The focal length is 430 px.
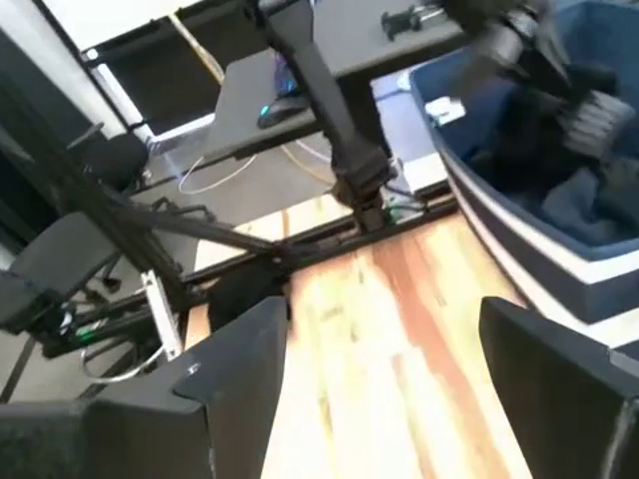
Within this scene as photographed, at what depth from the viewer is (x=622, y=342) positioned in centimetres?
37.4

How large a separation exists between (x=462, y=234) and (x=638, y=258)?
1.316 feet

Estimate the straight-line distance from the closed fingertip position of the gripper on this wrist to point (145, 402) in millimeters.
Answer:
64

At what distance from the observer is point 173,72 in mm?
3196

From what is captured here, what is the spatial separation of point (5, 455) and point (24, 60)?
3.330 meters

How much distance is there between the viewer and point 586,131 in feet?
1.308

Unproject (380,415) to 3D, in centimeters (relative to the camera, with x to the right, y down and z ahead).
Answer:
(7.4, 21.4, 52.1)

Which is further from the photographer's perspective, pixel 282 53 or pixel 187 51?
pixel 187 51

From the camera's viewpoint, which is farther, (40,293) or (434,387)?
(40,293)

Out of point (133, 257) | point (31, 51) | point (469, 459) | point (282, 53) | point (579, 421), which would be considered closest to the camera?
point (579, 421)

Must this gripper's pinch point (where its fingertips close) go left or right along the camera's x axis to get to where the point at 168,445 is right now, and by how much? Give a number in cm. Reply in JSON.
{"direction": "left", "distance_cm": 3.6}

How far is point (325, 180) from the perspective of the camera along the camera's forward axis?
95.91 inches

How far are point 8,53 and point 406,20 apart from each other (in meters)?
2.642

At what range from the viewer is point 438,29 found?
0.924m

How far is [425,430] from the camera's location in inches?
19.22

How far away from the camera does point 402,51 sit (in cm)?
92.2

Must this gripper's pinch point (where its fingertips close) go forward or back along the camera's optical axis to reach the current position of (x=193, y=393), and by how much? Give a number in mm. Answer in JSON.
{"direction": "back", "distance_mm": 47}

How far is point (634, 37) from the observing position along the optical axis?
50.0 centimetres

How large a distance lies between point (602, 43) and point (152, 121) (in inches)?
134.67

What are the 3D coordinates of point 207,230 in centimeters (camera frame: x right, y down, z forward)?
(-17.5, -1.4, 69.4)

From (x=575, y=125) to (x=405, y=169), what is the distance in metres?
0.443

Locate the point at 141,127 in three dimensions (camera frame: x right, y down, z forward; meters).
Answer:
(-1.368, -0.870, 3.448)

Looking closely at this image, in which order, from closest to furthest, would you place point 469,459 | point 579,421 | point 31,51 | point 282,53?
point 579,421, point 469,459, point 282,53, point 31,51

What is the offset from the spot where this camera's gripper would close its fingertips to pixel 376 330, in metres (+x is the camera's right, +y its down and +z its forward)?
(0.062, 0.110, 0.501)

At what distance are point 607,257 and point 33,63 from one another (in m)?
3.284

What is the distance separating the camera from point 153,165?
11.250 ft

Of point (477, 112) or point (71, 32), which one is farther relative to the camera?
point (71, 32)
